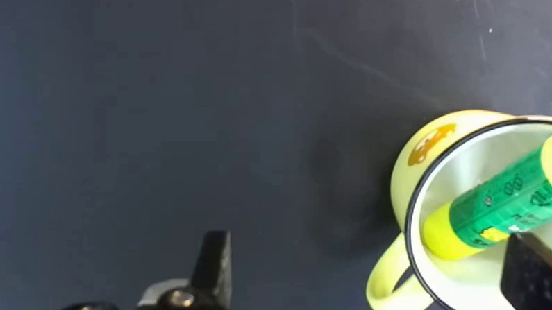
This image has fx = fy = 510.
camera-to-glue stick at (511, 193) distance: 219 millimetres
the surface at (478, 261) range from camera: 276 millimetres
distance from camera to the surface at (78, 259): 338 millimetres
